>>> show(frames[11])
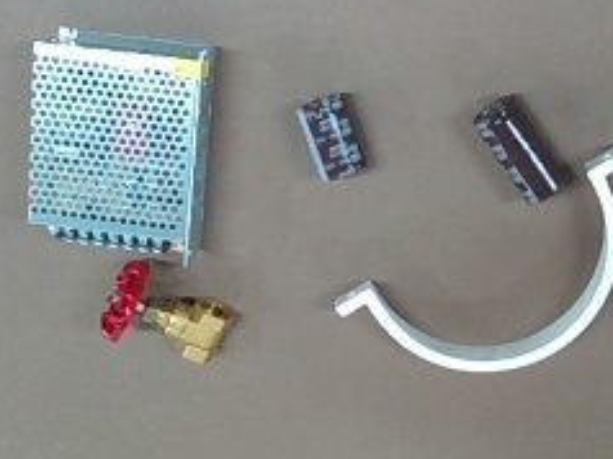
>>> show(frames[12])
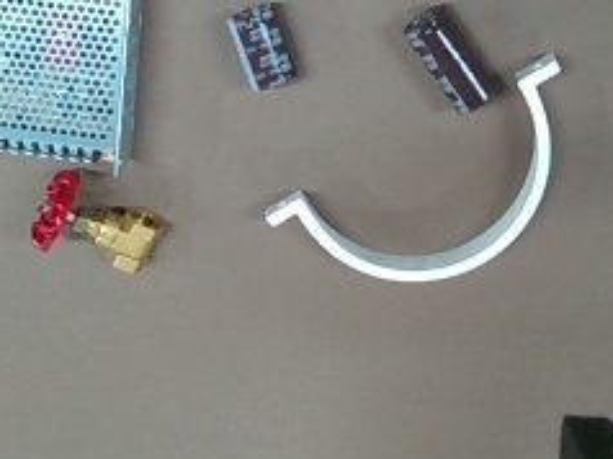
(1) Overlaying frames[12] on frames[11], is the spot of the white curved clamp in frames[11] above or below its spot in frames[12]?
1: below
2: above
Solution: 1
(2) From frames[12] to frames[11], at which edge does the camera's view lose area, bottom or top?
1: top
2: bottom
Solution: 2
